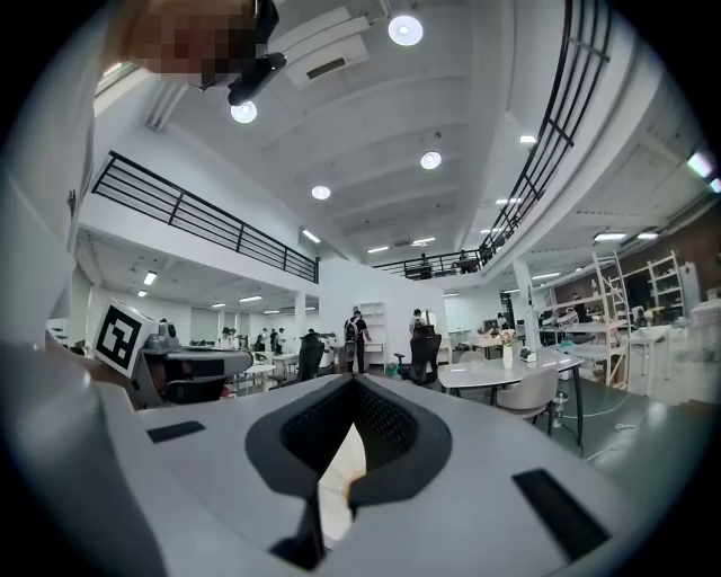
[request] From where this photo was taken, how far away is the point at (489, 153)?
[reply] 9.6 ft
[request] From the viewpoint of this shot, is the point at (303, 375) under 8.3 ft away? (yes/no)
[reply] yes
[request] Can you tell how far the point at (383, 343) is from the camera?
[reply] 15.1 ft
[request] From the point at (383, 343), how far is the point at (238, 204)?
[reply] 17.9 ft
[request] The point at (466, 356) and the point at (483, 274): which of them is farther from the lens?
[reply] the point at (483, 274)
